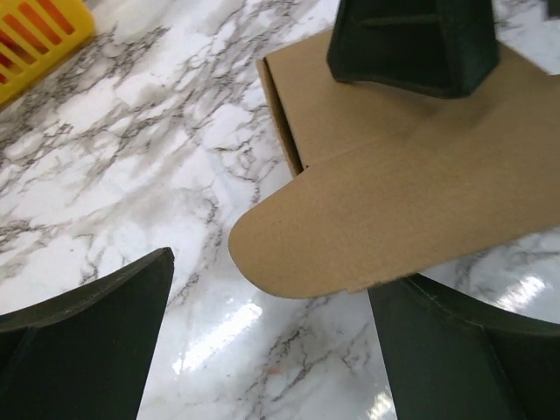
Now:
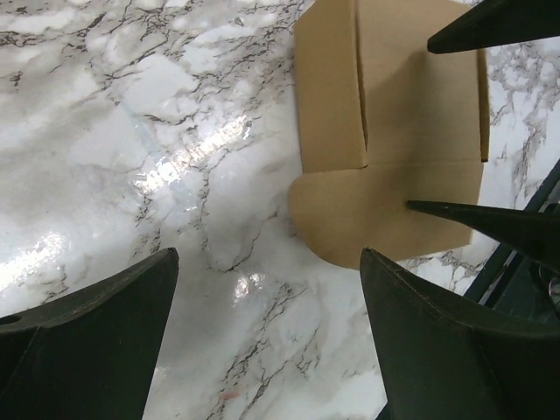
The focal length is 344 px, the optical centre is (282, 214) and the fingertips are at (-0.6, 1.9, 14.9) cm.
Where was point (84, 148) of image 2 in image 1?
[178, 178]
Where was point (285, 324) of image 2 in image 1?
[329, 314]
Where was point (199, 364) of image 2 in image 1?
[247, 338]
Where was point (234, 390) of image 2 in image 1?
[277, 367]
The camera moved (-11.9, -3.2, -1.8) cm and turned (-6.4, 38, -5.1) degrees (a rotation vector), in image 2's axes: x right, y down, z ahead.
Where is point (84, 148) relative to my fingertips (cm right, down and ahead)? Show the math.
Same point in image 1: (178, 178)
Lens distortion: small
Corrected for the turn = (178, 178) rotated by (6.4, -38, 5.1) degrees = (-206, 68)
Shift in x = -206 - 84 = -290 px
Pixels from centre = -206 - 282 = -488 px
Depth = (focal length * move right - pixels from centre * move ahead) / shift = (344 * (-11.9) - (-488) * (-1.8)) / (-290) = (-4093.6 - 878.4) / (-290) = -4972 / (-290) = 17.1 cm
Right of the camera: about -10.0 cm
Down from the camera: about -3.3 cm
From the fingertips = (right, down, depth) - fingertips = (-10.0, -3.3, 17.1) - (-0.6, 1.9, 14.9) = (-9.4, -5.2, 2.2) cm
Would closing now pinch that exact spot? no
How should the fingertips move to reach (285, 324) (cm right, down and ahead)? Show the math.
Same point in image 1: (329, 314)
Lens distortion: small
Corrected for the turn = (329, 314) rotated by (6.4, -38, 5.1) degrees = (75, 277)
Shift in x = 75 - 285 = -210 px
Pixels from centre = 75 - 282 = -207 px
Depth = (focal length * move right - pixels from centre * move ahead) / shift = (344 * (-11.9) - (-207) * (-1.8)) / (-210) = (-4093.6 - 372.6) / (-210) = -4466.2 / (-210) = 21.3 cm
Right of the camera = (x - centre x) * depth / focal length = (285 - 282) * 21.3 / 344 = 0.2 cm
Down from the camera = (y - centre y) * depth / focal length = (324 - 214) * 21.3 / 344 = 6.8 cm
From the fingertips = (right, down, depth) - fingertips = (0.2, 6.8, 21.3) - (-0.6, 1.9, 14.9) = (0.8, 4.9, 6.4) cm
Would closing now pinch that exact spot? no
